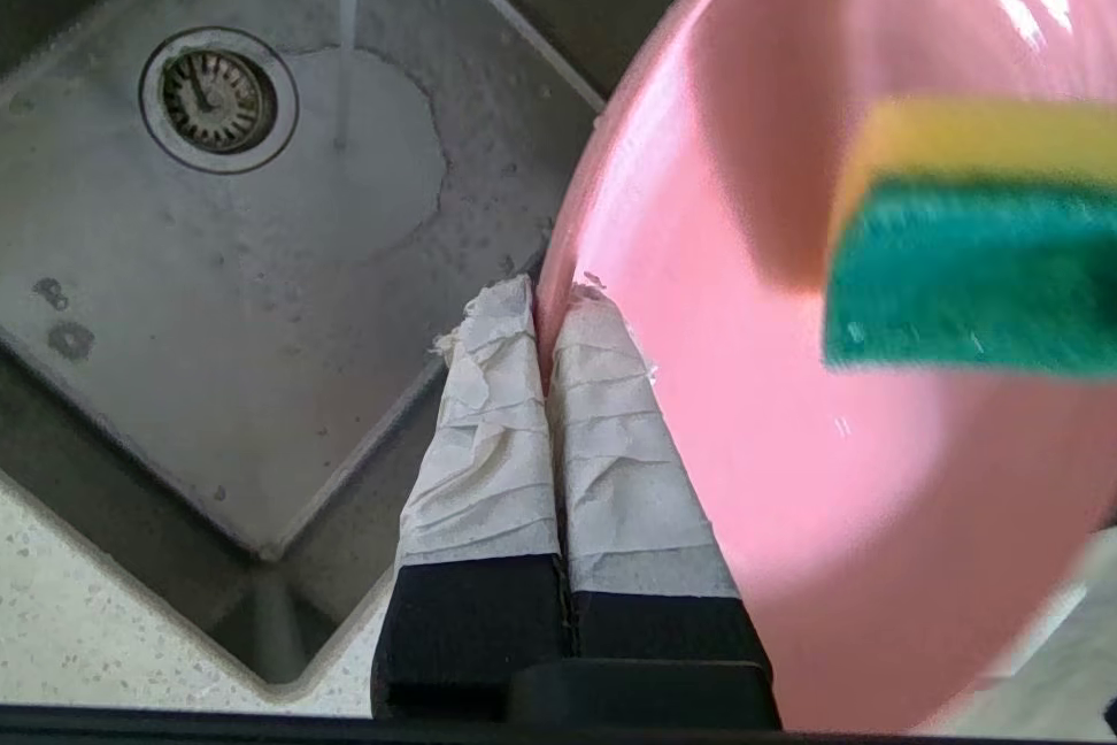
the drain strainer near (216,93) real width	4.6 in.
